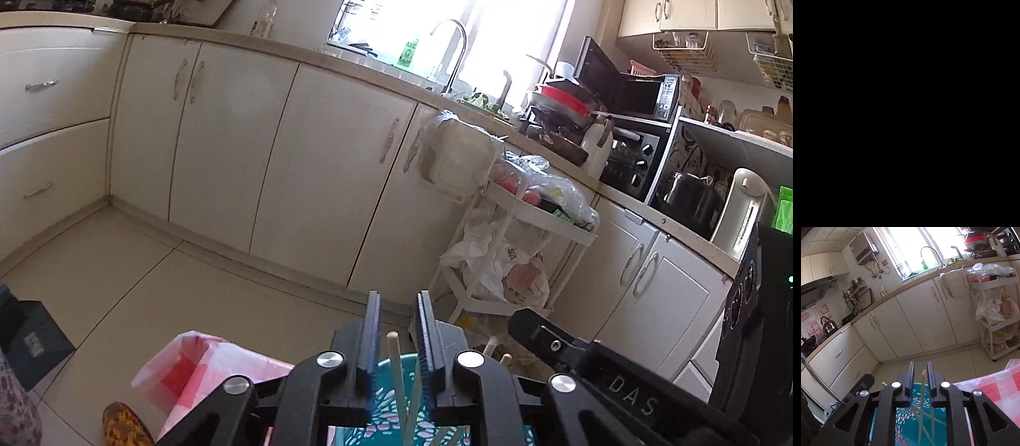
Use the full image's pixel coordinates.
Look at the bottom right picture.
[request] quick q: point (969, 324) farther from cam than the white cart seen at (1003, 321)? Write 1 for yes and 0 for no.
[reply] 1
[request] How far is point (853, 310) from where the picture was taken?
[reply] about 1376 mm
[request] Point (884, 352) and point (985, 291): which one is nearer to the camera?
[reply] point (985, 291)
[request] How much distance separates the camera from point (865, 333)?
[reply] about 1245 mm
